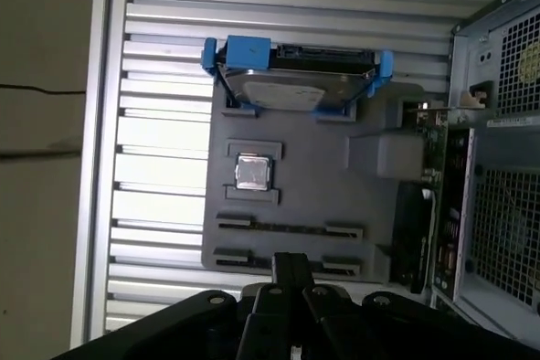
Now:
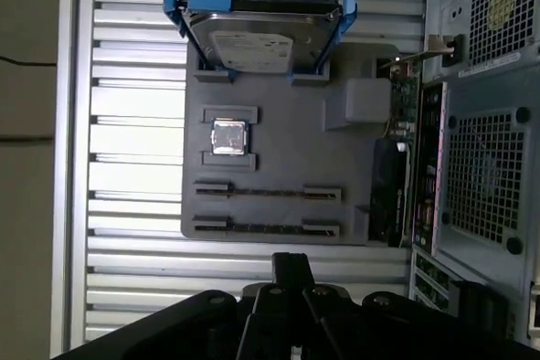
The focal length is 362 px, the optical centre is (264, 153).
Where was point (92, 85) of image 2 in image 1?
[119, 115]
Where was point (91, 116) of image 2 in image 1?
[117, 145]
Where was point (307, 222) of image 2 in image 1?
[327, 260]
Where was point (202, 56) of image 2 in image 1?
[230, 95]
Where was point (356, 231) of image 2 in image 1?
[377, 270]
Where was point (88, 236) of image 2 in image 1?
[109, 263]
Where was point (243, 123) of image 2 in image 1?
[267, 159]
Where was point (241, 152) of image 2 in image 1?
[264, 187]
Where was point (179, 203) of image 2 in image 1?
[200, 234]
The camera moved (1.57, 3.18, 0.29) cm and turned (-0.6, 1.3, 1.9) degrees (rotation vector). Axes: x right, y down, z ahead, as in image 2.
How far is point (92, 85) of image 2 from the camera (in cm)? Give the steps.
Same point in image 1: (119, 115)
Lens distortion: small
Without the rotation = (119, 115) rotated by (0.6, -1.3, -1.9) degrees = (108, 116)
Disparity in y = 116 - 85 = 31 px
Pixels from centre = 116 - 153 = -37 px
Depth = (focal length * move down - pixels from centre * move ahead) / disparity = (362 * 3.18 - (-37) * 0.29) / 31 = (1151.16 - (-10.73)) / 31 = 1161.89 / 31 = 37.5 cm
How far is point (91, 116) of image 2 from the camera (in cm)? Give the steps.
Same point in image 1: (117, 145)
Lens distortion: small
Without the rotation = (117, 145) rotated by (0.6, -1.3, -1.9) degrees = (107, 146)
Disparity in y = 146 - 116 = 30 px
Pixels from centre = 146 - 153 = -7 px
Depth = (focal length * move down - pixels from centre * move ahead) / disparity = (362 * 3.18 - (-7) * 0.29) / 30 = (1151.16 - (-2.03)) / 30 = 1153.19 / 30 = 38.4 cm
